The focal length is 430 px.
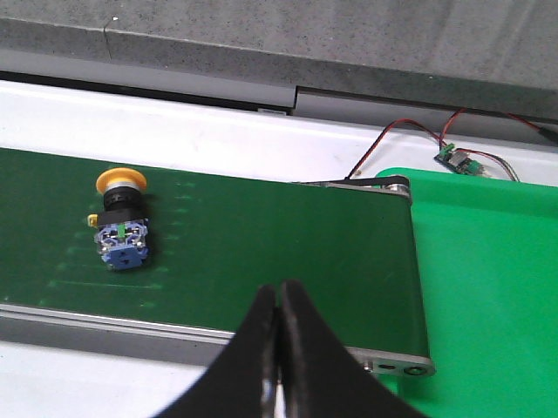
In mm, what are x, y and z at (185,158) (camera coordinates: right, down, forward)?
(-106, -48, 500)

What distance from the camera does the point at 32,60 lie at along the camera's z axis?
1.759 feet

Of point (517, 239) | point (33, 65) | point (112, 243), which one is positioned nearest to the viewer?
point (112, 243)

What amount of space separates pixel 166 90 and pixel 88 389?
371mm

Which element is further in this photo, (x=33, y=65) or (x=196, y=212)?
(x=33, y=65)

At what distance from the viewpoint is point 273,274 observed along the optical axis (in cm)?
32.9

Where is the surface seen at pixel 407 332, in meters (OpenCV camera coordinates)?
(0.093, 0.094, 0.305)

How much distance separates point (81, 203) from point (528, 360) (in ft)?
1.30

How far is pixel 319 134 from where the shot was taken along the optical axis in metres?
0.54

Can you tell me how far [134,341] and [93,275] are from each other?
5.7 cm

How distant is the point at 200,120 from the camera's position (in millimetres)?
544

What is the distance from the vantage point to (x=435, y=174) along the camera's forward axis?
466 millimetres

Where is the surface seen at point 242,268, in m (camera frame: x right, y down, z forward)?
(-0.026, 0.054, 0.330)

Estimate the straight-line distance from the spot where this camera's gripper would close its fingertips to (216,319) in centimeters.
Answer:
19.9

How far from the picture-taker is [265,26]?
525mm

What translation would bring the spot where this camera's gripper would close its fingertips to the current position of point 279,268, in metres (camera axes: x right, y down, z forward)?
(0.000, 0.022, 0.216)

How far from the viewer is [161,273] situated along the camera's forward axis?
32.2 centimetres

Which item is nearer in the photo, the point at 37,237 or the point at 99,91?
the point at 37,237

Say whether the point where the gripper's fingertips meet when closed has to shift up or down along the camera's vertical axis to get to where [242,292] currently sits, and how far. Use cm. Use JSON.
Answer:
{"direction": "down", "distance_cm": 3.7}

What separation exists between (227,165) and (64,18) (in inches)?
9.99

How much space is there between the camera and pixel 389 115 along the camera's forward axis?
1.817 feet

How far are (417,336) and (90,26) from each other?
466 mm

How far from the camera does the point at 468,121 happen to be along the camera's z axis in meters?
0.55

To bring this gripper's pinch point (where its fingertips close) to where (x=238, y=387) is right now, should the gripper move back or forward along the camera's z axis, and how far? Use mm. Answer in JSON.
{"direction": "back", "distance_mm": 49}

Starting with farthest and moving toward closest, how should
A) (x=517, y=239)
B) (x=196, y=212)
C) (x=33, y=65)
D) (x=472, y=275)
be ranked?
(x=33, y=65), (x=517, y=239), (x=472, y=275), (x=196, y=212)

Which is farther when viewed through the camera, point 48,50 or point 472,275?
point 48,50

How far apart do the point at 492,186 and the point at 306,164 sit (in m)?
0.20
